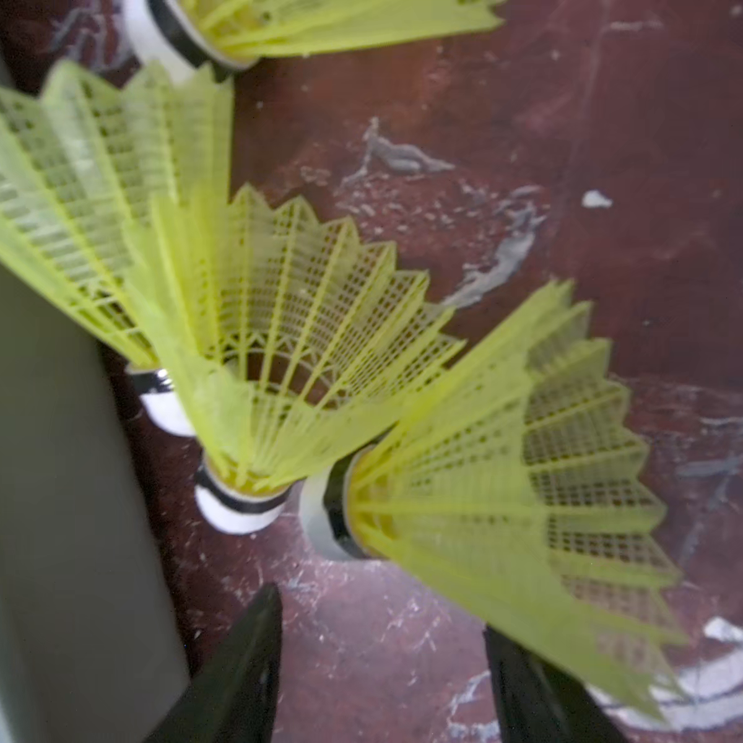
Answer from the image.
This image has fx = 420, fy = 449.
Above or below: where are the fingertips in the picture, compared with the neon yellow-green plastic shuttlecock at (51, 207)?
below

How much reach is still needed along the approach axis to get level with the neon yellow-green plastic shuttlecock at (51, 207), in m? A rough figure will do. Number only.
0.02

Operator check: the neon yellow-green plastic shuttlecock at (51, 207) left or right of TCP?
left

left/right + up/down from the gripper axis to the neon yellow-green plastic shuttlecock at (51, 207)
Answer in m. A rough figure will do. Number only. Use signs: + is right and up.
[-0.07, 0.08]

